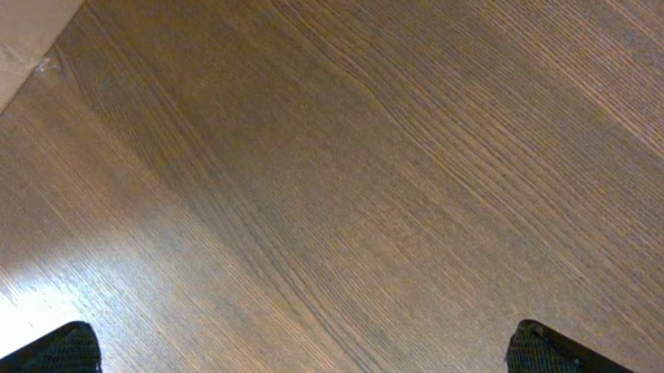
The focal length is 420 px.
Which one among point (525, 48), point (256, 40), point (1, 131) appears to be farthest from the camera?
point (1, 131)

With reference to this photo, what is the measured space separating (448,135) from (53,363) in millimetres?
306

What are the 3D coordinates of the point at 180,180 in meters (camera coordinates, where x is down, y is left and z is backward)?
(-0.005, 0.135, -0.369)

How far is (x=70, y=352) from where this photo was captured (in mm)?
81

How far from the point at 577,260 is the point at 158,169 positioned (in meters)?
0.350

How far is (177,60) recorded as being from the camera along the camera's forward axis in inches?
14.66

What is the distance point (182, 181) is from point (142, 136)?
0.058 metres

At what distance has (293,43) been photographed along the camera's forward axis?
35.6 centimetres

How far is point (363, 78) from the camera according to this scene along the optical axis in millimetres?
346

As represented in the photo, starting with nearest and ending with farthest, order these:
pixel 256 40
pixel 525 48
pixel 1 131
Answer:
1. pixel 525 48
2. pixel 256 40
3. pixel 1 131

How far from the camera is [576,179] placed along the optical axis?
0.320 metres

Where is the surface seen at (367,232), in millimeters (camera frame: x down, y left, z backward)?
(37, -28, -343)

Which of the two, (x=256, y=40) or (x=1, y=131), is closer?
(x=256, y=40)

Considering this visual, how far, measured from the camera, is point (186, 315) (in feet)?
1.201

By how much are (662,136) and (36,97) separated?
0.534 meters

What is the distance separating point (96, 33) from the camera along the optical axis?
1.268 ft

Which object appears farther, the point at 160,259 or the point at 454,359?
the point at 160,259

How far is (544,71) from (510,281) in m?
0.161

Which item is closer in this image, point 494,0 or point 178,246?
point 494,0

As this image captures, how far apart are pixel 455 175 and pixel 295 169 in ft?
0.423

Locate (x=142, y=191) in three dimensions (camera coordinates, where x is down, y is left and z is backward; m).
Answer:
(0.004, 0.174, -0.375)

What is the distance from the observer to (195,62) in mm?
370

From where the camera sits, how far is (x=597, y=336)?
316mm
